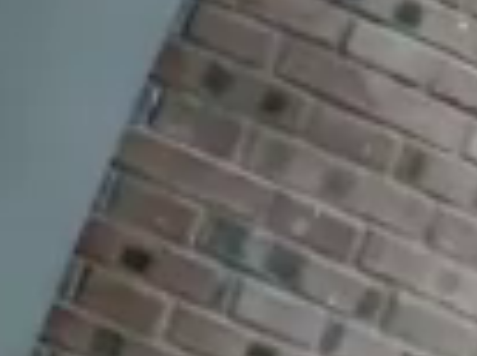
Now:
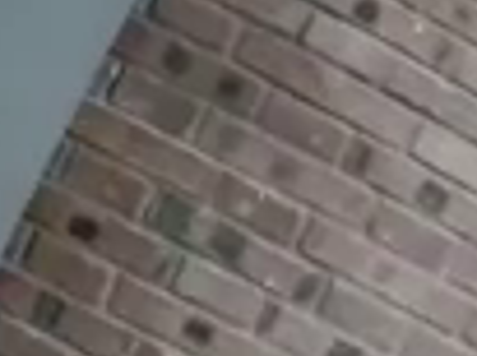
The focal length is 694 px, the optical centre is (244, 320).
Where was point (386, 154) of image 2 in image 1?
[440, 159]
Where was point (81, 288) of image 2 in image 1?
[137, 320]
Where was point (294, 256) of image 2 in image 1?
[353, 271]
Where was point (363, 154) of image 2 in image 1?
[416, 161]
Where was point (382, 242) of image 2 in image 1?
[443, 250]
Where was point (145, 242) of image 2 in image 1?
[200, 268]
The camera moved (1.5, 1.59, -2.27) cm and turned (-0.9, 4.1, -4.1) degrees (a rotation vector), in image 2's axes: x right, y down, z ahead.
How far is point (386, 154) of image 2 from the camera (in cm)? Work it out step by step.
Same point in image 1: (440, 159)
Lens distortion: too large to triangulate
Depth ≈ 86.4 cm
